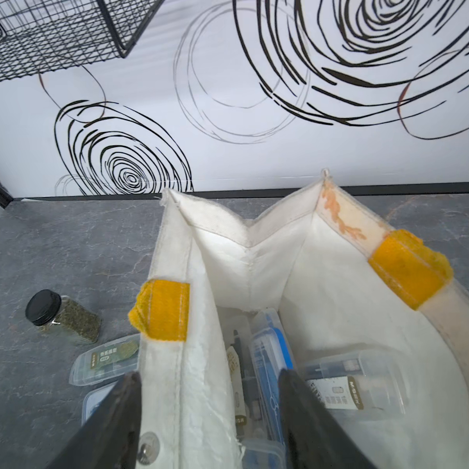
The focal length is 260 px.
Check whether the canvas bag @ (289, 261) lies right of the TCP.
Yes.
left or right for the spice jar @ (54, 311)
Left.
Approach-axis distance from fingertips to the canvas bag @ (289, 261), please. [millimetres]
169 mm.
